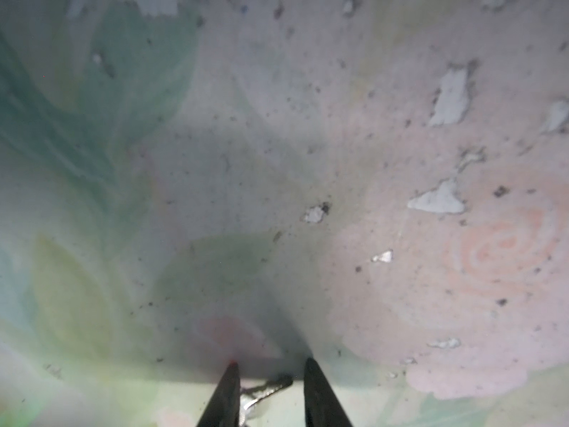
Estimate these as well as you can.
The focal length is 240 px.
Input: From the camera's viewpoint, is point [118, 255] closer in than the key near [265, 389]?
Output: Yes.
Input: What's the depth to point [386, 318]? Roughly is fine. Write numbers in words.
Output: Eight centimetres.
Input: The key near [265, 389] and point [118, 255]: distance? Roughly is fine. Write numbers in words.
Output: Seven centimetres.
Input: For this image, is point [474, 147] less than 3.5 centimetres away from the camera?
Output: No.
